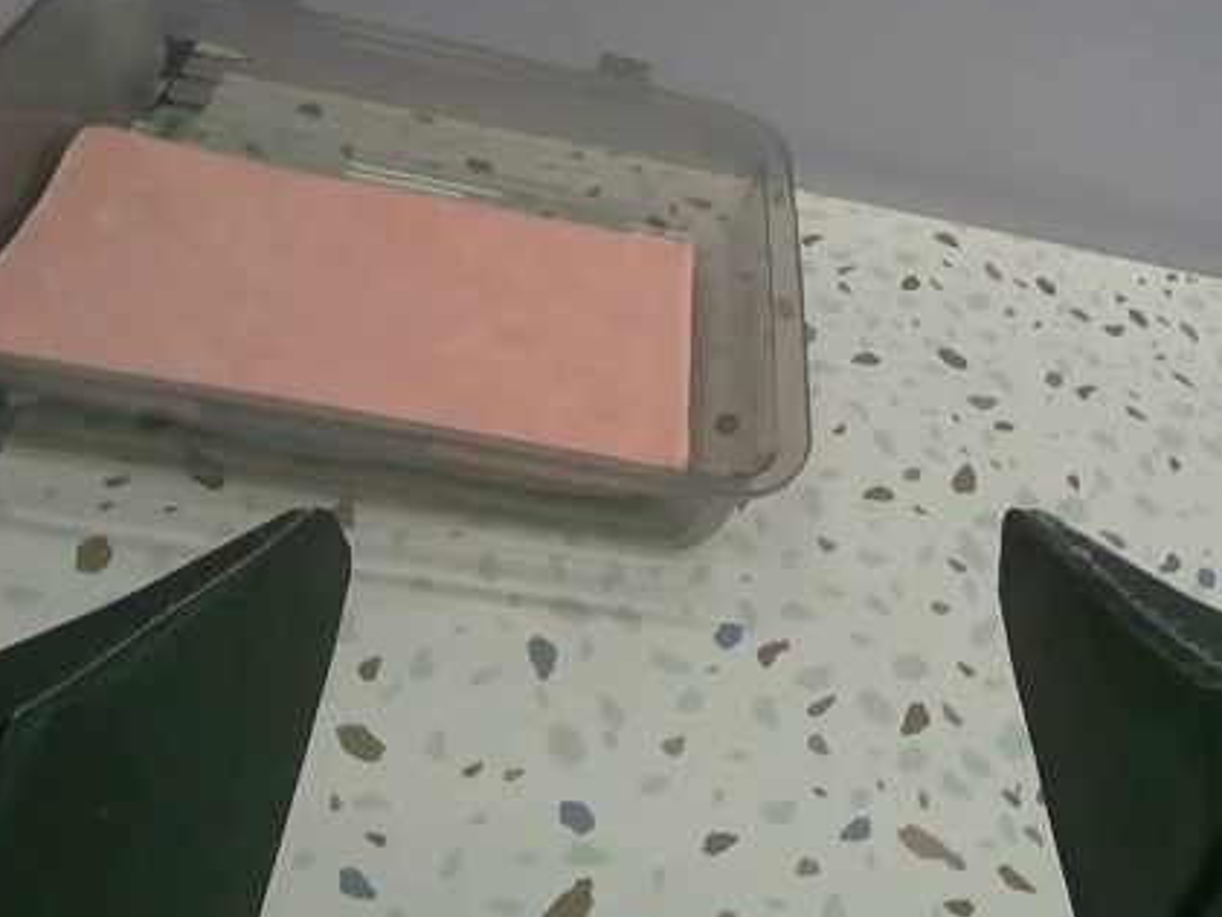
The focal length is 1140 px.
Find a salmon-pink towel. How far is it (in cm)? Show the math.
Position in the image: (166, 262)
Edges: (17, 235), (689, 349)
Size in the image = √((689 − 17)² + (349 − 235)²) = 682 px
Real size ≈ 34.4 cm
Distance from the camera = focal length × real size ÷ size in the image = 1140 × 34.4 ÷ 682 = 57.5 cm
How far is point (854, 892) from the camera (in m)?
0.463
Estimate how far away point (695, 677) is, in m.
0.515
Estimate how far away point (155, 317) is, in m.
0.546
